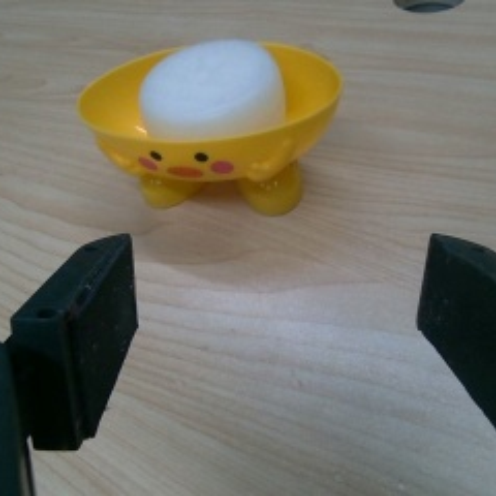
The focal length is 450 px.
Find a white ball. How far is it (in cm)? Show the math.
Position in the image: (213, 87)
Edge pixels: (139, 102), (280, 78)
Size in the image = √((280 − 139)² + (102 − 78)²) = 143 px
Physical size ≈ 6.3 cm
Depth = focal length × physical size ÷ size in the image = 450 × 6.3 ÷ 143 = 19.8 cm
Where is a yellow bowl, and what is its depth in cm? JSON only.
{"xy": [249, 160], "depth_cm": 18.7}
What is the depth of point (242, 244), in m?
0.216
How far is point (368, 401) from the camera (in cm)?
16.2
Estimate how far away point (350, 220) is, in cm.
21.2
